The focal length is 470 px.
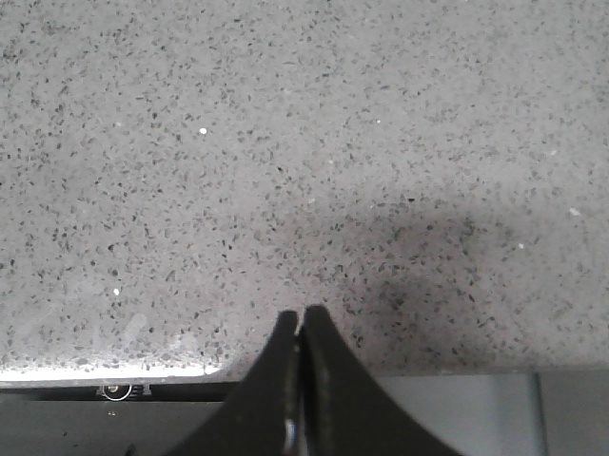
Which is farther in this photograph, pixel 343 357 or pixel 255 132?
pixel 255 132

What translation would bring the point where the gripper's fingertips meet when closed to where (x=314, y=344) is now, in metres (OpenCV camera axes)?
(0.000, -0.007, -0.024)

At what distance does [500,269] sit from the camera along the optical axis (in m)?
0.206

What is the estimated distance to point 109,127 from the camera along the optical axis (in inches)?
8.35

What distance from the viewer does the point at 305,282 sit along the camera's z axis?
20.2cm

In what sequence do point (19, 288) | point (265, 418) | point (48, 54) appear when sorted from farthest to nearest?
point (48, 54), point (19, 288), point (265, 418)

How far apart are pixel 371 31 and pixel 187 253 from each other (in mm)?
137

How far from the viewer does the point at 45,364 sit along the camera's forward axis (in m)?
0.190

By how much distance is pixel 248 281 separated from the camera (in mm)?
201

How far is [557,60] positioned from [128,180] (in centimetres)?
21.0

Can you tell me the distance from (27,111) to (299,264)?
0.140m

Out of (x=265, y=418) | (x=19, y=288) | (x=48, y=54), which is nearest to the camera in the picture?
(x=265, y=418)

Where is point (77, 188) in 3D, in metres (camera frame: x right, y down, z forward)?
(-0.098, -0.012, 0.206)

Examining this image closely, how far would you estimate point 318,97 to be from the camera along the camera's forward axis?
0.721ft

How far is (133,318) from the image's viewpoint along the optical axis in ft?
0.641

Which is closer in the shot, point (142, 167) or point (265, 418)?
point (265, 418)

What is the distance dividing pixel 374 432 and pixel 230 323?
13.8cm

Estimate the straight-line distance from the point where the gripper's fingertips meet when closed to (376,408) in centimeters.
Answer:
4.5

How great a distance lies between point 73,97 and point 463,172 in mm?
181

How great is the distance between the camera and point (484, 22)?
0.232 metres

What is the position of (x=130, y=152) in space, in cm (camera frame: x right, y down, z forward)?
(-7.6, -2.9, 21.0)

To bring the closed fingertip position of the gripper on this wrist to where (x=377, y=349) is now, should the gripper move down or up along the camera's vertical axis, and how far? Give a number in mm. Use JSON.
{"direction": "down", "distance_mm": 24}

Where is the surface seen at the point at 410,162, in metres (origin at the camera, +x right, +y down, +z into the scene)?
(0.050, -0.025, 0.215)

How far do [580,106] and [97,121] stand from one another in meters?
0.225

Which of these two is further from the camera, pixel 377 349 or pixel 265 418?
pixel 377 349

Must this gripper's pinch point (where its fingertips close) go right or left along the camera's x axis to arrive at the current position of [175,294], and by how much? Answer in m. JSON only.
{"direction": "left", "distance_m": 0.056}

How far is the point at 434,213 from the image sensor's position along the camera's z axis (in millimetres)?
210
